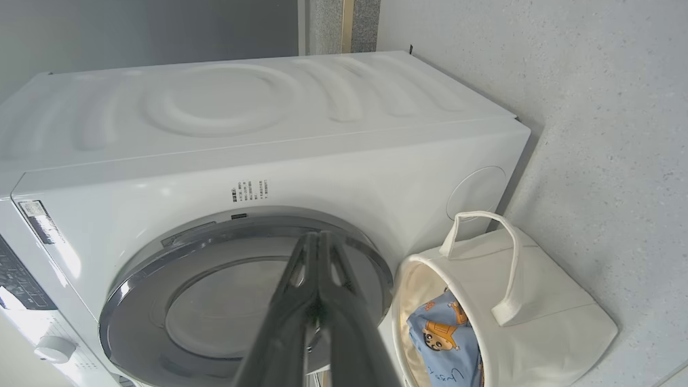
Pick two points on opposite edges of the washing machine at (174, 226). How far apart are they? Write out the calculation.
Real size ≈ 84.9 cm
Edge pixels: (34, 352), (371, 53)
Apparent size = √((371 - 34)² + (352 - 53)²) = 451 px
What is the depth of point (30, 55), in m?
0.865
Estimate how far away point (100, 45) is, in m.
0.906
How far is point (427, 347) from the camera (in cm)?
50.0
